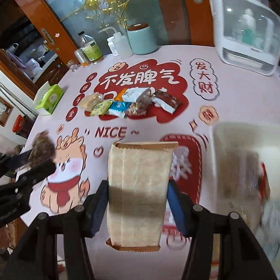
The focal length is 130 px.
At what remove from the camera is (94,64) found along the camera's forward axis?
1.882ft

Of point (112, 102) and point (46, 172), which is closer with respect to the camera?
point (46, 172)

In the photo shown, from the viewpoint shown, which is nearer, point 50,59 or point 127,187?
point 127,187

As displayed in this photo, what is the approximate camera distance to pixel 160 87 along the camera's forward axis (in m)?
0.363

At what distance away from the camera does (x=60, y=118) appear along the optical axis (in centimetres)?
44.2

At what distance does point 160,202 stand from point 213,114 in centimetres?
26.2

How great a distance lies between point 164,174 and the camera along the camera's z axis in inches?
4.29

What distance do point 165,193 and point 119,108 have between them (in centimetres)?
28.0

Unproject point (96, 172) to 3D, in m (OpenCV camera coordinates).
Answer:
(-0.103, 0.076, 0.297)

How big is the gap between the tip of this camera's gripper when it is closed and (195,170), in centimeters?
16.0

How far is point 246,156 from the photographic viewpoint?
179mm

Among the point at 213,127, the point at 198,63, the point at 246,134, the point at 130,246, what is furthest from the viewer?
the point at 198,63

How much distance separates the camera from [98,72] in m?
0.517

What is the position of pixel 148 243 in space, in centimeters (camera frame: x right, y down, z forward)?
(1.0, 10.8, 10.7)

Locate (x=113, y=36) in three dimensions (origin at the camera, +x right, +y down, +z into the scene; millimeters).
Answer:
(-120, -484, 465)

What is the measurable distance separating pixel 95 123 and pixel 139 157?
0.984ft

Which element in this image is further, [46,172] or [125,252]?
[125,252]

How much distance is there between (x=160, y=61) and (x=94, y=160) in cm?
40.8

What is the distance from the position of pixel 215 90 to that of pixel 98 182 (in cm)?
39.5

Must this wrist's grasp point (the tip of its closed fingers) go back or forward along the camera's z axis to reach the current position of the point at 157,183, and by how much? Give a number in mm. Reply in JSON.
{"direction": "back", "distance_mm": 18}

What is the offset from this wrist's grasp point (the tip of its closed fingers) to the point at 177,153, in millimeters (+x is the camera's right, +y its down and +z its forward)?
(78, -16, 139)

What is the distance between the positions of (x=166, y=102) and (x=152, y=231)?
0.923 ft

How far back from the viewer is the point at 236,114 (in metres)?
0.262

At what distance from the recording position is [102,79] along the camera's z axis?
1.538 ft

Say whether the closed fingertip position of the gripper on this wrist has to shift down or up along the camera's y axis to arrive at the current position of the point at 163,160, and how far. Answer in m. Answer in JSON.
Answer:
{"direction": "up", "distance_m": 0.027}

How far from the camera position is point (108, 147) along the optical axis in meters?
0.318

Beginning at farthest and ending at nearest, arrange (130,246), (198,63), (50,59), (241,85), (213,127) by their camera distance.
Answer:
(50,59)
(198,63)
(241,85)
(213,127)
(130,246)
